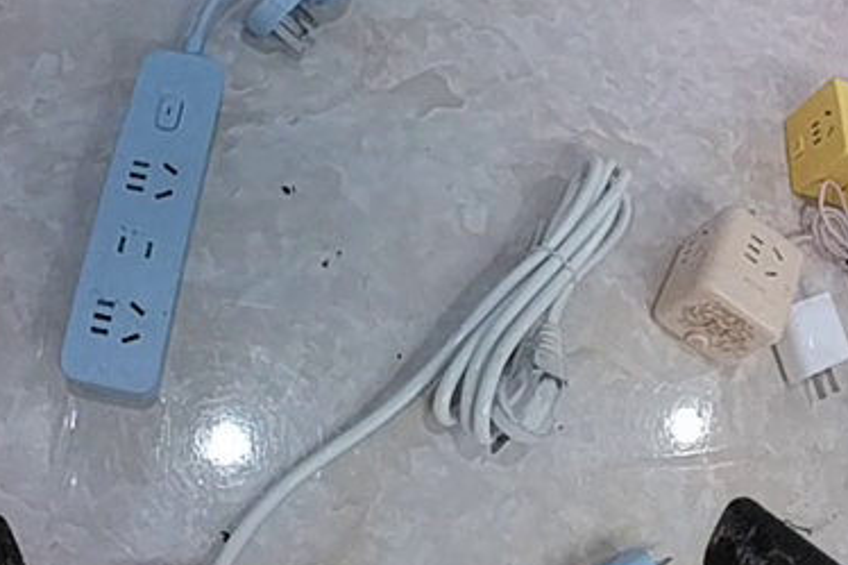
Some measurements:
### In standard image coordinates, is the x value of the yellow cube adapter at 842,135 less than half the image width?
No

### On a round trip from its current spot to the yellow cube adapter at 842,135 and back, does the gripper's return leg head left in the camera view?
Yes

